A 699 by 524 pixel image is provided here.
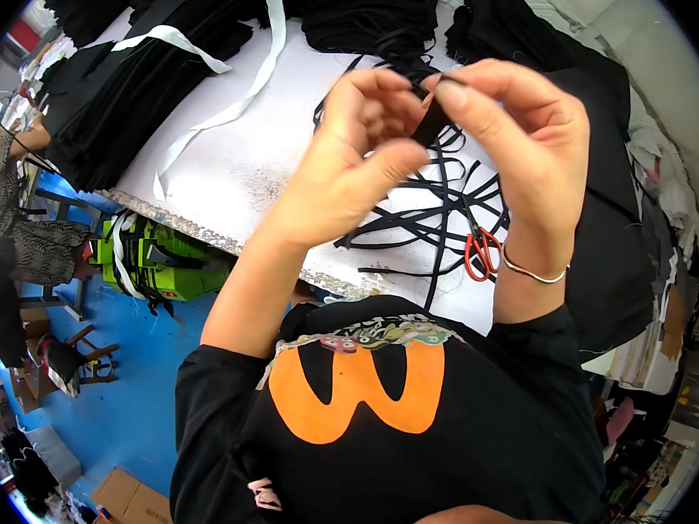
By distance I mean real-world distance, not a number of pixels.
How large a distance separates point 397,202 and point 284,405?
1.443 feet

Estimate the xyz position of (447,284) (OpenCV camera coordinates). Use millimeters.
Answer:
(203, 47, 527)

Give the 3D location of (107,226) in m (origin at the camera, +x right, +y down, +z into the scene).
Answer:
(-1.002, -0.150, 0.762)

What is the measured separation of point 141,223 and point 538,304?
1.111m

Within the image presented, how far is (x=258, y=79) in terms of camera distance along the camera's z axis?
1.695 feet

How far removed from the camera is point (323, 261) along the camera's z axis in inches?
19.96

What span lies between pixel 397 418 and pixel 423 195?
460 millimetres

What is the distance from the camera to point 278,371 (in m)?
0.203

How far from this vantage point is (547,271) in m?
0.165

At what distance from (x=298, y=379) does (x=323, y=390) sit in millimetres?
22

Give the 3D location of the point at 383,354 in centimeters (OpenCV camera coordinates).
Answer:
(3.0, 8.2, 22.5)

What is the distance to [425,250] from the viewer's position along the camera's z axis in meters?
0.528

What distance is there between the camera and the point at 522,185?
104 millimetres

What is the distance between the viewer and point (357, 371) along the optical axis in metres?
0.202

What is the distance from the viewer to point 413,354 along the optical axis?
0.706 feet

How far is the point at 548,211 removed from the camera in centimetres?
10.8
